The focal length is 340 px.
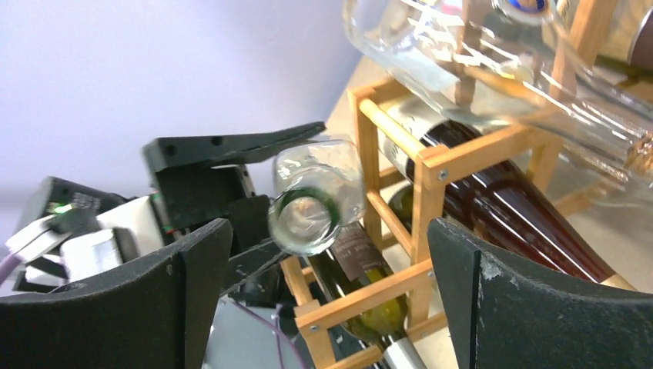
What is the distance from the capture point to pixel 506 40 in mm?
180

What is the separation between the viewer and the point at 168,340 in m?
0.092

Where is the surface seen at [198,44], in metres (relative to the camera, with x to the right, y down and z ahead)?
(-0.252, -0.273, 0.623)

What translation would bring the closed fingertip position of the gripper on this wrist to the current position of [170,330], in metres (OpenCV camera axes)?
(-0.044, 0.024, -0.057)

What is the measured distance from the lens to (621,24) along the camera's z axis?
19.7cm

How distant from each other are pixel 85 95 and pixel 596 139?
0.717 m

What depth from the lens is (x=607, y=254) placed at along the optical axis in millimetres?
311

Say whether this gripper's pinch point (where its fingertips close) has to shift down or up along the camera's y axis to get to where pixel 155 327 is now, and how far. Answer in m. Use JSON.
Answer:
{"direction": "down", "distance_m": 0.020}

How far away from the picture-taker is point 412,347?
0.300 m

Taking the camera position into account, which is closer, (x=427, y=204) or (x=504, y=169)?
(x=427, y=204)

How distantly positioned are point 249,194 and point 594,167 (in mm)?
302

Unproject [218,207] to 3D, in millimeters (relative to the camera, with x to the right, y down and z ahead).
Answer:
(-82, 13, 238)

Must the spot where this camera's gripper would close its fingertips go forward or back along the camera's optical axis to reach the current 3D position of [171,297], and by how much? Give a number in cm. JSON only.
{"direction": "back", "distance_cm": 5.7}

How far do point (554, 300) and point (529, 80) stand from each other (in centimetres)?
15.2

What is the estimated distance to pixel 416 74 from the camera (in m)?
0.230

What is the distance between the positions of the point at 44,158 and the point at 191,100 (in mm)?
277

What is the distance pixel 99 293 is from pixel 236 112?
0.686 m

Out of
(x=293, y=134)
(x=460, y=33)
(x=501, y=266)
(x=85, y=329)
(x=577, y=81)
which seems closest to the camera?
(x=85, y=329)

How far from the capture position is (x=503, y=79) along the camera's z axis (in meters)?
0.185

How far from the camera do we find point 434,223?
14.3cm

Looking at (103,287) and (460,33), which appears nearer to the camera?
(103,287)

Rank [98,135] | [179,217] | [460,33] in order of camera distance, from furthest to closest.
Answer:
[98,135], [179,217], [460,33]

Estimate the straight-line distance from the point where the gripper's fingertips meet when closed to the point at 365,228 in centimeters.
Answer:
23.5

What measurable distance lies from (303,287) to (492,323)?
210mm

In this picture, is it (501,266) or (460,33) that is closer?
(501,266)

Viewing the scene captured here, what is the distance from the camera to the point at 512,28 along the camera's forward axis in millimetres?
179

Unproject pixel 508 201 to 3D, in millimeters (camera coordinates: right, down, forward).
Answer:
(129, 8, 243)
